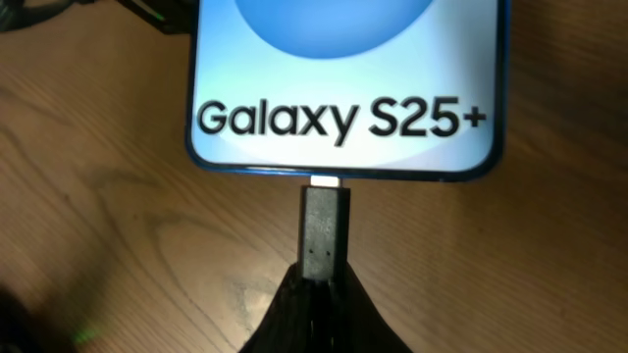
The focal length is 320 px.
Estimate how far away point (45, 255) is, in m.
0.344
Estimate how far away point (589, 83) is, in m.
0.239
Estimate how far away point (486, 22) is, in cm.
6.7
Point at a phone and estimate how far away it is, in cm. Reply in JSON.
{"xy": [347, 88], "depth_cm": 7.1}
